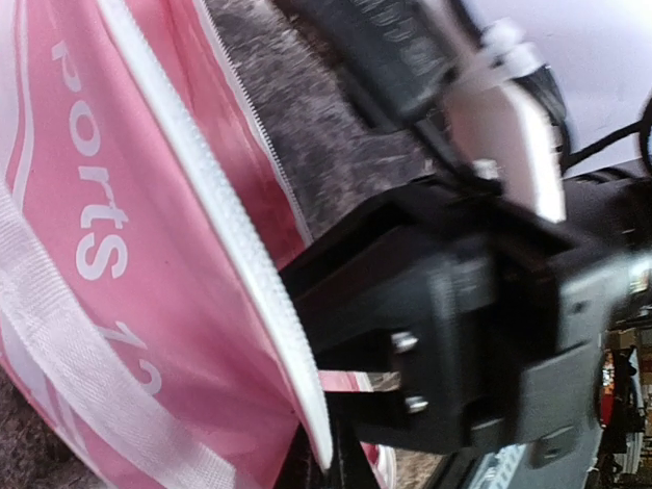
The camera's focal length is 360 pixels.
What's the range from the camera to point (444, 418)?
approximately 8.1 centimeters
What depth would a depth sensor at the camera report for point (145, 360)?
approximately 13.2 centimeters
Point (475, 397) or point (135, 265): which one is farther away from the camera?
point (135, 265)
I'd like to know which is nearer the camera: point (567, 435) or point (317, 112).
point (567, 435)
